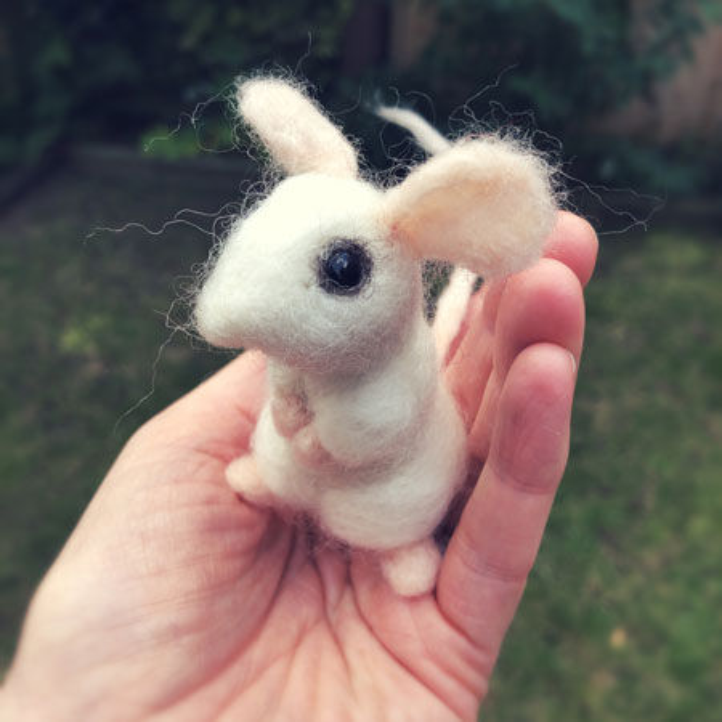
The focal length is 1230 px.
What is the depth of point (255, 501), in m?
0.247
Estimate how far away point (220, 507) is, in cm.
24.5
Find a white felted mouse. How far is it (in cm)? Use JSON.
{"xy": [365, 323], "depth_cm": 20.2}
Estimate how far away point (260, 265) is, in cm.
19.9
